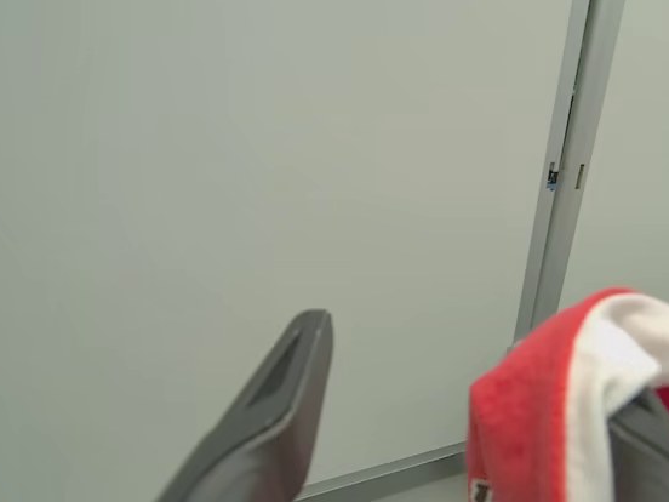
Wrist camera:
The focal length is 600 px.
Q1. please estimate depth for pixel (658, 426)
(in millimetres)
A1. Approximately 76 millimetres

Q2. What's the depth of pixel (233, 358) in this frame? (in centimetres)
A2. Approximately 65.4 centimetres

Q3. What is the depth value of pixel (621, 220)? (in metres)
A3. Approximately 0.824 metres

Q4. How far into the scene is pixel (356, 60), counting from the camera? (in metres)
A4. Approximately 0.605 metres

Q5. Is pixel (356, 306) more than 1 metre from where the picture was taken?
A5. No

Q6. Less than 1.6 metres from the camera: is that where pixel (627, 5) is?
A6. Yes

